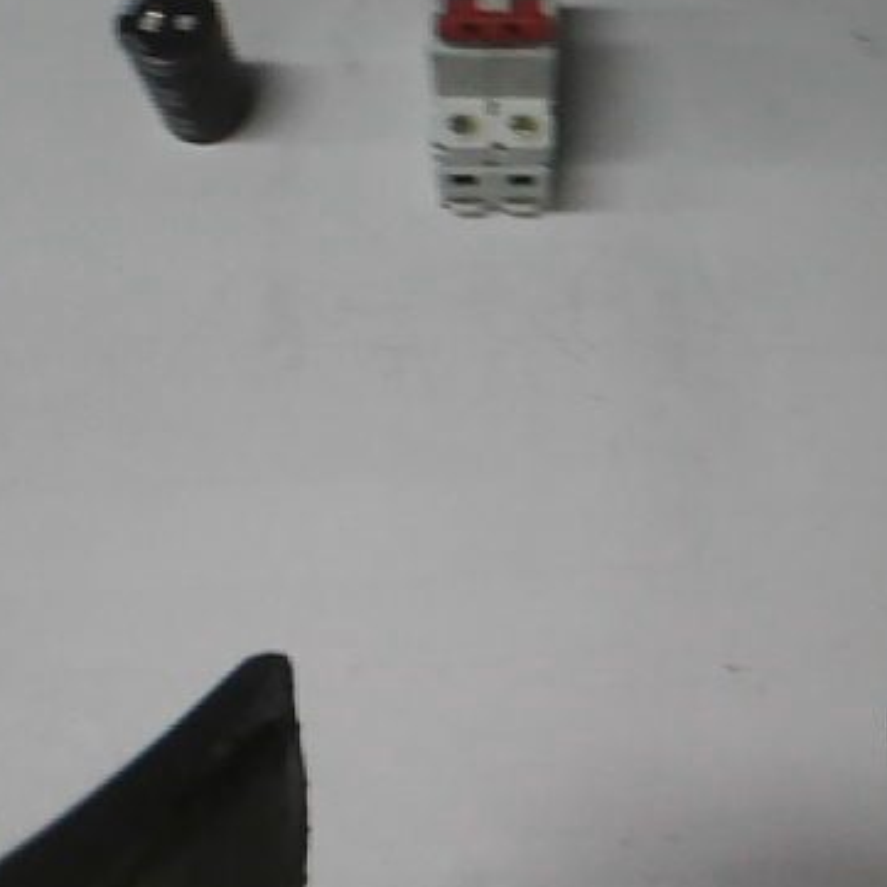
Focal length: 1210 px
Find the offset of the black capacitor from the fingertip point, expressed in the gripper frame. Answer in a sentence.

You'd move 4.9 inches left, 1.9 inches up and 10.6 inches forward.

